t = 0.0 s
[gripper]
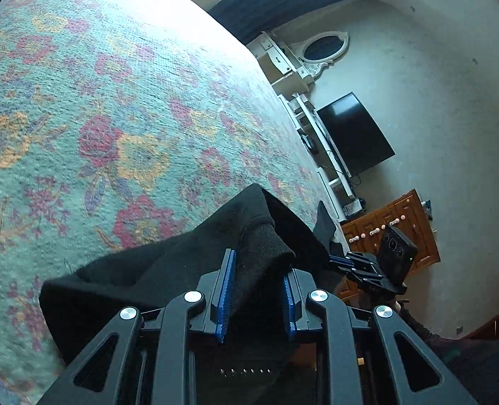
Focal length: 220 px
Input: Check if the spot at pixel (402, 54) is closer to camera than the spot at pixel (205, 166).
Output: nope
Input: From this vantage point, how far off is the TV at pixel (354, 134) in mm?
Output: 1840 millimeters
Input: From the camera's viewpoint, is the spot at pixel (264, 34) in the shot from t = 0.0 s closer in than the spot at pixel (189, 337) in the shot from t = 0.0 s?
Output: nope
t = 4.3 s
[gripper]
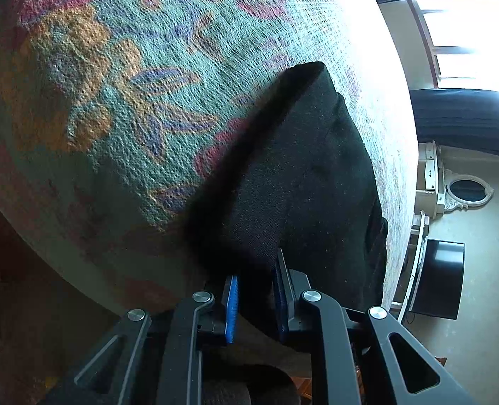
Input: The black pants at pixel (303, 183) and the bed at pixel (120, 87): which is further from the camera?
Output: the black pants
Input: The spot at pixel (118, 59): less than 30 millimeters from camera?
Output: nope
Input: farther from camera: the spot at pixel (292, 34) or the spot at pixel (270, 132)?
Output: the spot at pixel (292, 34)
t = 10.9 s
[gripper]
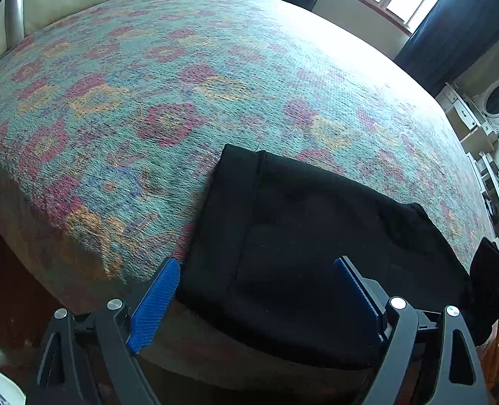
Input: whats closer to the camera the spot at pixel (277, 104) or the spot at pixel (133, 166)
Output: the spot at pixel (133, 166)
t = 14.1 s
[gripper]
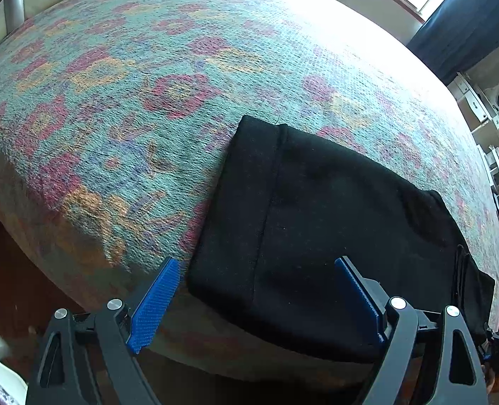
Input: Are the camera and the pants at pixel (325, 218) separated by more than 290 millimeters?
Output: nope
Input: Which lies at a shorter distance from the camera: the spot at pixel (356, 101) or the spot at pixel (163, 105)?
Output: the spot at pixel (163, 105)
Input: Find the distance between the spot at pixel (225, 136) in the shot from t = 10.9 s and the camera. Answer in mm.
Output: 246 millimeters
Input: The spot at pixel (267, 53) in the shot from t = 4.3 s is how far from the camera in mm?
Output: 128 millimeters
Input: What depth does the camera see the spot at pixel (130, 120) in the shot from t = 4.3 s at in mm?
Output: 77 millimeters
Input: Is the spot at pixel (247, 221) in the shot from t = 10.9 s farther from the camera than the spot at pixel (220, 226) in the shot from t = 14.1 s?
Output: yep
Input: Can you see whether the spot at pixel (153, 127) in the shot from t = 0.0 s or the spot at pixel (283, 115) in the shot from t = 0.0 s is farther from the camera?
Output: the spot at pixel (283, 115) in the shot from t = 0.0 s
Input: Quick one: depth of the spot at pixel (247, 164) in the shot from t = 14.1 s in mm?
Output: 165 millimeters
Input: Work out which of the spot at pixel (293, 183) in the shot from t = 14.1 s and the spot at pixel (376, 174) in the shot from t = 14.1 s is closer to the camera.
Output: the spot at pixel (293, 183) in the shot from t = 14.1 s
